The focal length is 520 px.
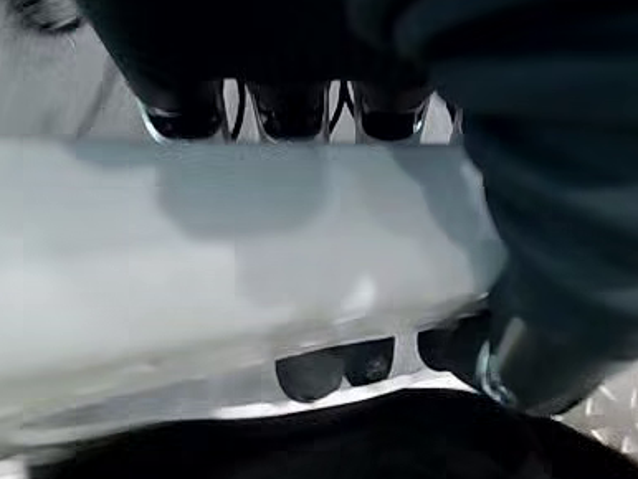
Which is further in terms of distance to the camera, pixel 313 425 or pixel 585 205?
pixel 313 425

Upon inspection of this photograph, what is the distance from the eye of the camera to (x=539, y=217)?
0.234 ft

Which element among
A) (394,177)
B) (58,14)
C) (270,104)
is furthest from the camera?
(58,14)

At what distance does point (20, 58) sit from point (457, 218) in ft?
2.591

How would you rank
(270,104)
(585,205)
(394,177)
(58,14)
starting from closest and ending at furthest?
(585,205), (394,177), (270,104), (58,14)

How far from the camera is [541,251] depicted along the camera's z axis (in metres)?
0.072

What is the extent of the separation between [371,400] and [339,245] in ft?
0.198

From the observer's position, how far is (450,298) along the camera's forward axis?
3.71 inches

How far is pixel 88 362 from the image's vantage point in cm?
7.9

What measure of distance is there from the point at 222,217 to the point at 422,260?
0.036 metres

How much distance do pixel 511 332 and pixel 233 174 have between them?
0.173 feet

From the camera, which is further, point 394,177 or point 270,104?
point 270,104

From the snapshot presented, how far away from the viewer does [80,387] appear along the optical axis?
8.2cm

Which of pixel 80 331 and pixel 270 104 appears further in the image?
pixel 270 104

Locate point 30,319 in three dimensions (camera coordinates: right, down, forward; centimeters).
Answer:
(-3.9, 1.1, 7.2)

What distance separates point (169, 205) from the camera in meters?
0.076

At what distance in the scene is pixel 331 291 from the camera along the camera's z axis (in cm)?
8.5

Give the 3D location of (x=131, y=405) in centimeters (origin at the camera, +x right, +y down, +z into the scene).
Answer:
(-3.5, 3.1, 9.5)

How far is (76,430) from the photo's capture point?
9.5 centimetres

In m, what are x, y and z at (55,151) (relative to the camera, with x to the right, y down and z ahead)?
(-0.037, -0.012, 0.078)

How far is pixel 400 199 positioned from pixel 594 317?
0.036 metres

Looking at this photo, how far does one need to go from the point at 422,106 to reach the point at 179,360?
0.071 metres

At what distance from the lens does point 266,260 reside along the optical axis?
0.263 feet
